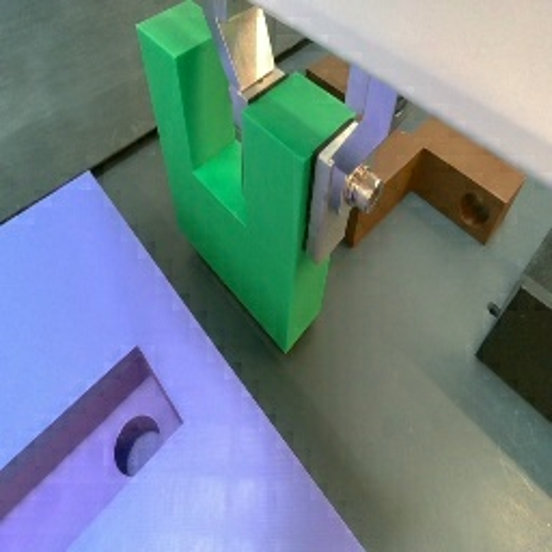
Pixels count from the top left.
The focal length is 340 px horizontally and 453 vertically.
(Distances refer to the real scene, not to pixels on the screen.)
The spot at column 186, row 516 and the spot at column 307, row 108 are 115mm apart.
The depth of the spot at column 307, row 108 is 128mm.
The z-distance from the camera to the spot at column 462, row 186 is 226mm.
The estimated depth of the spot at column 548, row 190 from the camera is 256mm.
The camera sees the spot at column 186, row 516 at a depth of 108mm.
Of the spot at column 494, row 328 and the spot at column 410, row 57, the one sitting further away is the spot at column 494, row 328.
